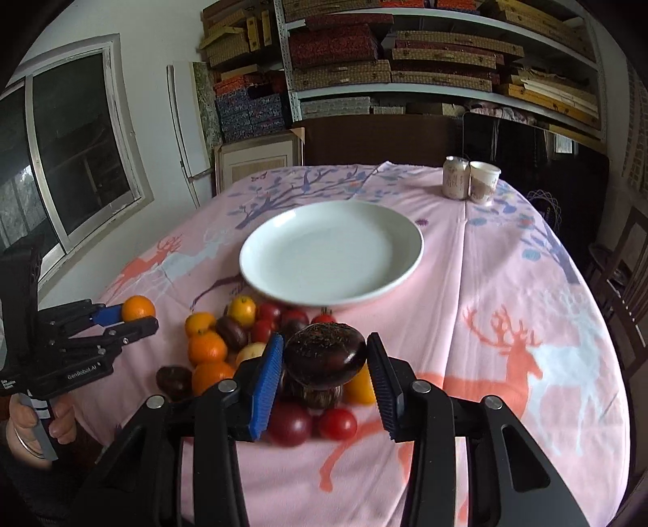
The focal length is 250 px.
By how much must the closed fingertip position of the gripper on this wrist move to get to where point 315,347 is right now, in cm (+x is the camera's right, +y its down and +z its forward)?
(-0.6, -0.4, -1.7)

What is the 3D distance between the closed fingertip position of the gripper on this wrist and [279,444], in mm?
104

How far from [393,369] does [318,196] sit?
54.0cm

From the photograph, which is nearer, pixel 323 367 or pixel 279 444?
pixel 323 367

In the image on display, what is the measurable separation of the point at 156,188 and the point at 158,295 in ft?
4.014

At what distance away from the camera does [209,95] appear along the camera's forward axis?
4.117ft

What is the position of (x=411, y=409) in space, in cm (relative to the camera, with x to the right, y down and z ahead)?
(2.7, 4.2, 6.7)

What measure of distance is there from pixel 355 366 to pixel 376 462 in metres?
0.109

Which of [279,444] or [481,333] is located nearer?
[279,444]

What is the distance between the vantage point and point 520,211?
0.406 meters

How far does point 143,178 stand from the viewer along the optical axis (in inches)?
42.55

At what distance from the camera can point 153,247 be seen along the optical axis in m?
0.467

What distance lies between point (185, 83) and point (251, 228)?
146.3 cm

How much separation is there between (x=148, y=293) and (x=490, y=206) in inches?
27.46

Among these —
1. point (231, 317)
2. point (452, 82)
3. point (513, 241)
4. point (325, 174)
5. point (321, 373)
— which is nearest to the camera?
point (321, 373)

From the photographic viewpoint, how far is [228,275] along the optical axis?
36.6 cm

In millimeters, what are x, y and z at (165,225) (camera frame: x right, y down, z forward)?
(-978, -310, 1274)

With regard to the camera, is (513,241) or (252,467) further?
(513,241)

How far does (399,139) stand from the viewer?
1113 mm

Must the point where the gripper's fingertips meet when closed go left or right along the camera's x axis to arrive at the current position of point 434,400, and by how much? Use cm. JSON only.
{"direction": "right", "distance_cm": 3.2}

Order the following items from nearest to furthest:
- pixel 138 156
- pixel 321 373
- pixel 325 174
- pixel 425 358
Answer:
pixel 321 373, pixel 425 358, pixel 325 174, pixel 138 156

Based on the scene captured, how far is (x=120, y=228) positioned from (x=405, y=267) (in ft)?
4.569

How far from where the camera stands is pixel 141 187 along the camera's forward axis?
1.111 metres

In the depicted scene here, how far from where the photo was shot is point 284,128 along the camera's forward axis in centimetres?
135.4

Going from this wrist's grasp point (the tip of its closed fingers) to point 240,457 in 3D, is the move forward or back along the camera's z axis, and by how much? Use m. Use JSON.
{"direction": "forward", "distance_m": 0.026}

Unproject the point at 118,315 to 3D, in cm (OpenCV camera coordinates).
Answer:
(-20.5, 3.9, 18.0)

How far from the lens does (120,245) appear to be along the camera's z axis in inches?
38.80
